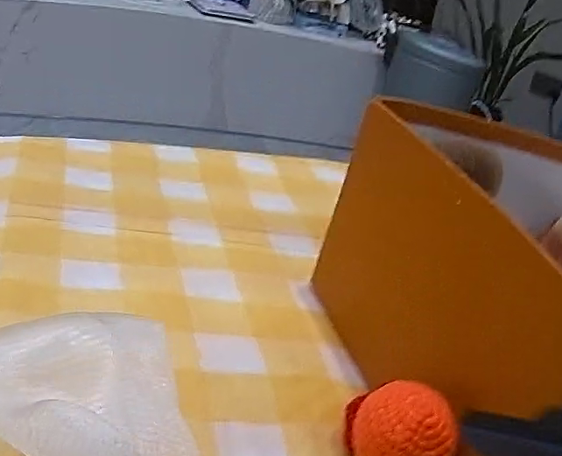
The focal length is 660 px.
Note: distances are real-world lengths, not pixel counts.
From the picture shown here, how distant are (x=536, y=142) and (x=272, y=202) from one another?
18.8 cm

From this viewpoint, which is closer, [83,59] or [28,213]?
[28,213]

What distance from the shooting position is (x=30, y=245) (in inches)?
13.28

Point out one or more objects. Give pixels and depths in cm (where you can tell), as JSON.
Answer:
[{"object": "white mesh cloth", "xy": [69, 386]}, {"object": "orange crocheted ball", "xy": [406, 436], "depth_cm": 23.3}, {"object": "orange box", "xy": [446, 294], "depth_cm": 26.7}]

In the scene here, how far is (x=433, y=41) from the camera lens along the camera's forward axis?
1635 millimetres

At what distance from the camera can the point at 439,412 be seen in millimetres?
240

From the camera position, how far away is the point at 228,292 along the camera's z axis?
1.154 ft

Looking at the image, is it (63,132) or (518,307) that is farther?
(63,132)

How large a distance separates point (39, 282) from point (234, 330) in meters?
0.102

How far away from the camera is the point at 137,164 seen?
45.5cm

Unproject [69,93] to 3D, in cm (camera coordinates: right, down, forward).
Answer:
(-49.9, -34.2, 151.9)

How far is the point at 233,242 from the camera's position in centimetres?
39.8

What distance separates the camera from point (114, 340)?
183 millimetres

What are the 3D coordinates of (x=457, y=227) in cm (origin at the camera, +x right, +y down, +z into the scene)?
(7.2, -0.2, 26.2)

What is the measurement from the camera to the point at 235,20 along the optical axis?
1.605 meters

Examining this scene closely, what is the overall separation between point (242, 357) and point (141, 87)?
1.371 metres

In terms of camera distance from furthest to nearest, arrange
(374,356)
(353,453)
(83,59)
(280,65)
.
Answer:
(280,65) > (83,59) > (374,356) > (353,453)

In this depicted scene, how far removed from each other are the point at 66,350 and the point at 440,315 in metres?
0.159
